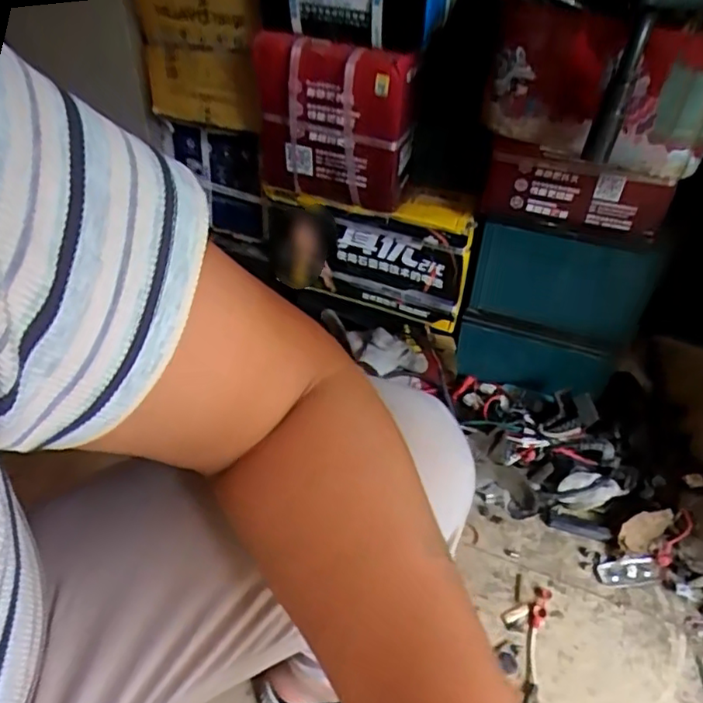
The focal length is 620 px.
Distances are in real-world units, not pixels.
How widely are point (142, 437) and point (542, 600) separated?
0.635 meters

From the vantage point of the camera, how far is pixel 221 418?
0.898 ft

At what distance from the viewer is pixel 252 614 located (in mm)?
351

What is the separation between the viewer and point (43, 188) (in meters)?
0.171

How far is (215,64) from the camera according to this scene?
2.829 ft

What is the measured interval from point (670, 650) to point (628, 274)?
1.515 ft

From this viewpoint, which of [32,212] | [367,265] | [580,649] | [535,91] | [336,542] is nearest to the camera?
[32,212]

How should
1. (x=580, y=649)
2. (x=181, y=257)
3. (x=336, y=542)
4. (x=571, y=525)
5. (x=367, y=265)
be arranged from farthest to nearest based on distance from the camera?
1. (x=367, y=265)
2. (x=571, y=525)
3. (x=580, y=649)
4. (x=336, y=542)
5. (x=181, y=257)

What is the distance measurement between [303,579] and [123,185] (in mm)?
176

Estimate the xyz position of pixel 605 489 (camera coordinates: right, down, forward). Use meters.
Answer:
(0.345, 0.187, 0.842)

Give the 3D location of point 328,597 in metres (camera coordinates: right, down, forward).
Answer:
(-0.010, 0.103, 0.260)

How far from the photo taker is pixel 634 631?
0.739 m

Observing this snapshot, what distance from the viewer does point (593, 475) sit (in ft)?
2.783

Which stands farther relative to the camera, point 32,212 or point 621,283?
point 621,283

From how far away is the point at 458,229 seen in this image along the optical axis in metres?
0.792

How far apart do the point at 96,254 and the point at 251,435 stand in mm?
119

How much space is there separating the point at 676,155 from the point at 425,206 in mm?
314

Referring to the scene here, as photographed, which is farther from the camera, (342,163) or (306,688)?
(342,163)

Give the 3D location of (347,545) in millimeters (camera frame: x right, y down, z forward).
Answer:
(-2, 78, 251)

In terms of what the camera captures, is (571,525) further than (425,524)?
Yes

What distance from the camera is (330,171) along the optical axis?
79.9cm

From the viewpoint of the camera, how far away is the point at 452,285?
0.885 m
